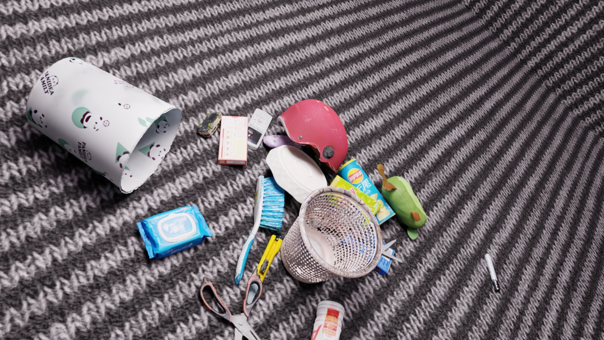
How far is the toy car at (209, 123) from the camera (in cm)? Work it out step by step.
Edge pixels: (219, 112), (201, 136)
Real size ≈ 8.4 cm
Size in the image = √((219 − 201)² + (136 − 112)²) = 30 px
Focal length ≈ 430 px
Distance = focal length × real size / size in the image = 430 × 8.4 / 30 = 120.4 cm
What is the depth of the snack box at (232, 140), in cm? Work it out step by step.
Edge pixels: (234, 116), (232, 165)
Real size ≈ 13.7 cm
Size in the image = √((234 − 232)² + (165 − 116)²) = 49 px
Distance = focal length × real size / size in the image = 430 × 13.7 / 49 = 120.2 cm
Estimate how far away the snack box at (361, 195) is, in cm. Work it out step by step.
Edge pixels: (333, 179), (379, 209)
Real size ≈ 15.9 cm
Size in the image = √((379 − 333)² + (209 − 179)²) = 55 px
Distance = focal length × real size / size in the image = 430 × 15.9 / 55 = 124.3 cm
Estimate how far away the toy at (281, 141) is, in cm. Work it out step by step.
Edge pixels: (264, 144), (298, 144)
Real size ≈ 10.2 cm
Size in the image = 298 − 264 = 34 px
Distance = focal length × real size / size in the image = 430 × 10.2 / 34 = 129.0 cm
